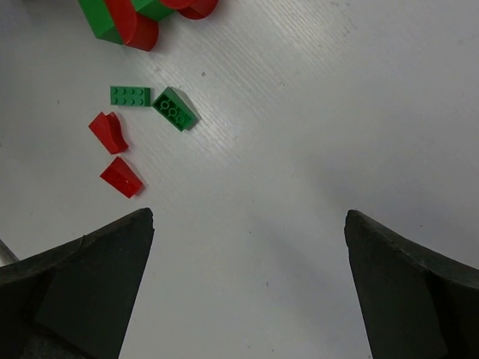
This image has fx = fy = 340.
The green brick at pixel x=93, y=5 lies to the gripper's left.
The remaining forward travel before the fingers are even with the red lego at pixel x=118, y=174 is 0.102 meters.
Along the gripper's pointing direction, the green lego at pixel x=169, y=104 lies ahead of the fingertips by 0.131 meters.
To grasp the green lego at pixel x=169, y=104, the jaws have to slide left.
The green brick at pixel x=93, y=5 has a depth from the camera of 0.245 meters.
